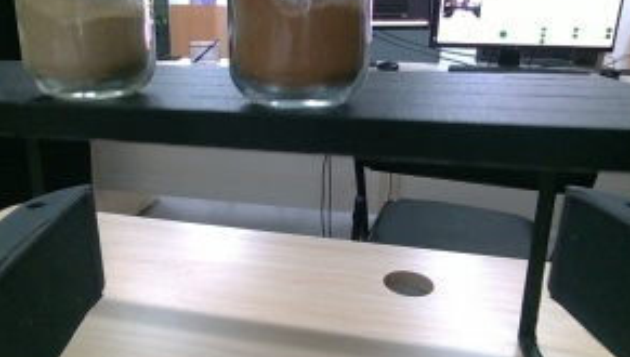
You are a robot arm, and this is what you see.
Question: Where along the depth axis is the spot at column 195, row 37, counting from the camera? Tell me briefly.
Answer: Roughly 439.8 cm.

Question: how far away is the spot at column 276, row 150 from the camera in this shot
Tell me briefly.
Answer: The camera is 18.4 cm from the spot at column 276, row 150.

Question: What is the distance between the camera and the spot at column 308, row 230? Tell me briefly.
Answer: Depth: 160.3 cm.

